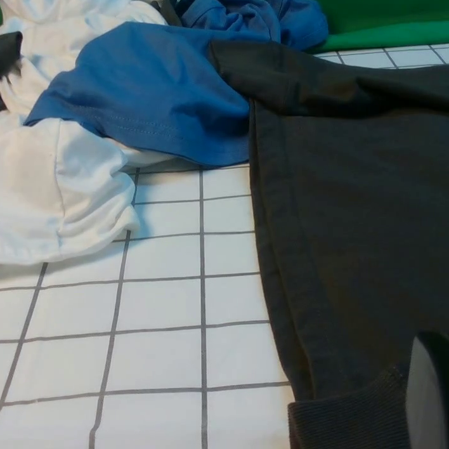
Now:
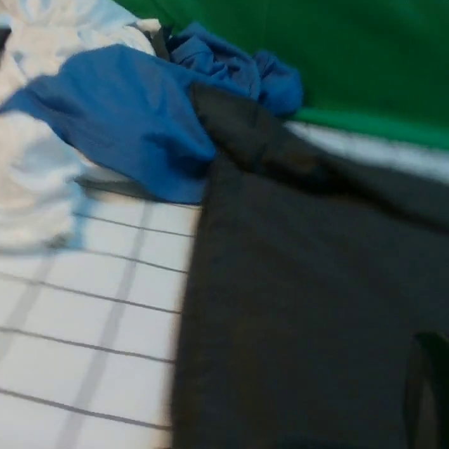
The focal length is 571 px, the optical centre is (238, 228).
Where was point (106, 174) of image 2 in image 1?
[148, 156]
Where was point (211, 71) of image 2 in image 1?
[226, 25]
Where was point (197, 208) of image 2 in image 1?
[247, 165]
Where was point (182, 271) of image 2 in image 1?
[251, 231]
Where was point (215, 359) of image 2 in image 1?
[307, 312]
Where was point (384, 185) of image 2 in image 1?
[434, 89]
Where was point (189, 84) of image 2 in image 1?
[206, 44]
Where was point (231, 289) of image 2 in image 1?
[303, 238]
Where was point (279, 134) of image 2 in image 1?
[310, 69]
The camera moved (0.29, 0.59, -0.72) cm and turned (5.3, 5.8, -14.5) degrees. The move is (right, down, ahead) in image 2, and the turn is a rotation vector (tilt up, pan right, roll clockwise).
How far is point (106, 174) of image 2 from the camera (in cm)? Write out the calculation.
Match in image 1: (148, 156)
Lens distortion: small
Corrected for the turn = (148, 156) rotated by (-5.3, -5.8, 14.5) degrees = (104, 180)
Parallax in y = 180 - 174 = 6 px, too small to triangulate
Depth ≈ 41.1 cm
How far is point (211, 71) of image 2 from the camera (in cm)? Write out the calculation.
Match in image 1: (226, 25)
Lens distortion: small
Corrected for the turn = (226, 25) rotated by (-5.3, -5.8, 14.5) degrees = (213, 78)
Parallax in y = 78 - 71 = 7 px, too small to triangulate
Depth ≈ 54.1 cm
